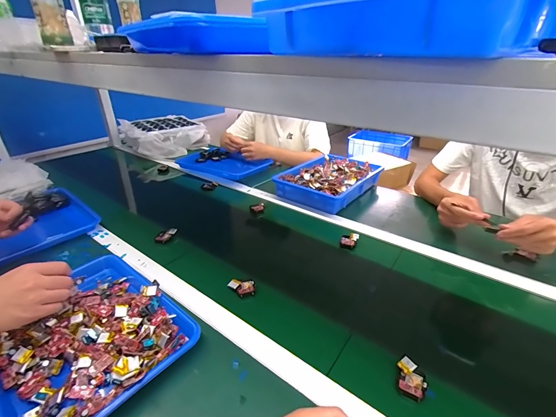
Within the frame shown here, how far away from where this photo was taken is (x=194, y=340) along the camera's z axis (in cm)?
45.1

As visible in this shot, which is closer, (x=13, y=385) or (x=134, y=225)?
(x=13, y=385)

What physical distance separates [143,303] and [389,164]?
98.50 inches

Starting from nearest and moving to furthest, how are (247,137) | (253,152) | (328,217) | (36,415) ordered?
(36,415), (328,217), (253,152), (247,137)

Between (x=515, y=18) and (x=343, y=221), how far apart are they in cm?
65.4

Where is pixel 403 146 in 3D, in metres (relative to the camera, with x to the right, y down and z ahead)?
(1.100, -0.544, 2.569)

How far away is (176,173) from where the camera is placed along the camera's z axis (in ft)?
4.355

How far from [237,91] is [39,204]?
81.6cm

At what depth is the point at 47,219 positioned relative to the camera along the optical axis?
0.816 meters

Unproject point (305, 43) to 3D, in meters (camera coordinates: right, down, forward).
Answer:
(0.023, -0.142, 0.251)

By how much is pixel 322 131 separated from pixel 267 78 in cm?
92.2

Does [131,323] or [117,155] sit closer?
[131,323]

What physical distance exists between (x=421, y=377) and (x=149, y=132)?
4.122 ft

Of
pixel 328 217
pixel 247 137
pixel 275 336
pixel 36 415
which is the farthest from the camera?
pixel 247 137

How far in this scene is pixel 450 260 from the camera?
2.167ft

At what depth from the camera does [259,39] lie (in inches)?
11.23

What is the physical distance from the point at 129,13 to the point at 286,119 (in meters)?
0.651

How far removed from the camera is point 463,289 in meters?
0.724

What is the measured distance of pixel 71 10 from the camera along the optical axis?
92.0 cm

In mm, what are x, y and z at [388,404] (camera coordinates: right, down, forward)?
(151, 269, 402)

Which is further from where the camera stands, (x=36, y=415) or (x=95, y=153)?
(x=95, y=153)

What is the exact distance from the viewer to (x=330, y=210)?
2.727 ft

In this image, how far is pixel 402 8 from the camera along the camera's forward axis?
0.595 feet
